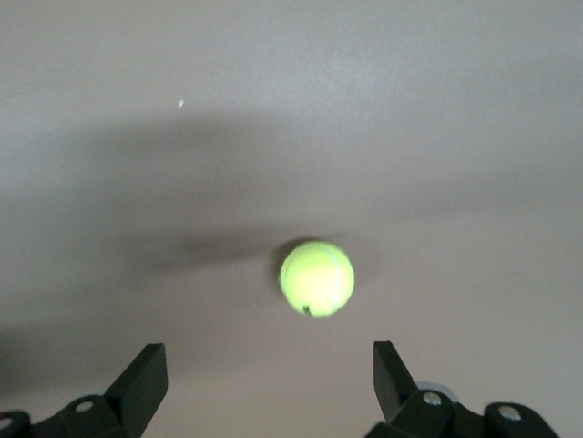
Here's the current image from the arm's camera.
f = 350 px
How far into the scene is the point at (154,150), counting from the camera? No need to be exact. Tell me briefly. 31 cm.
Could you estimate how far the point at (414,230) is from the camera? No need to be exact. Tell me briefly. 36 cm from the camera.
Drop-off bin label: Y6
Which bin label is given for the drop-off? The drop-off bin label is Y6.
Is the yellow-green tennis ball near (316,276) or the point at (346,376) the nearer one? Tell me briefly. That would be the yellow-green tennis ball near (316,276).
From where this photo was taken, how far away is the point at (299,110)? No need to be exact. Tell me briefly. Approximately 31 cm.
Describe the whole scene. A bright yellow-green tennis ball sits alone on a plain greyish surface with soft shadows around it. Two black gripper fingers reach in from the bottom left and bottom right corners.
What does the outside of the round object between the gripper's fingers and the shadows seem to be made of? It seems to be covered in fuzzy felt.
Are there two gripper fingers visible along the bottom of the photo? Yes, two of them.
